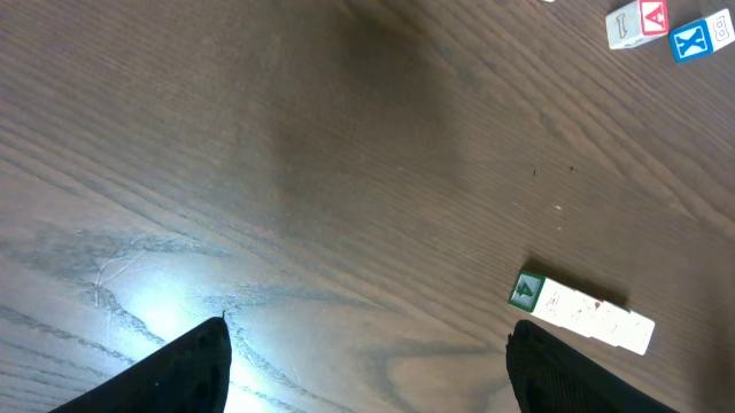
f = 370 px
If the end effector travels 460 mm straight along where it's pointed, does it stop short of the block at pixel (636, 22)? Yes or no? Answer: No
Is the block at pixel (636, 22) on the gripper's right or left side? Answer: Right
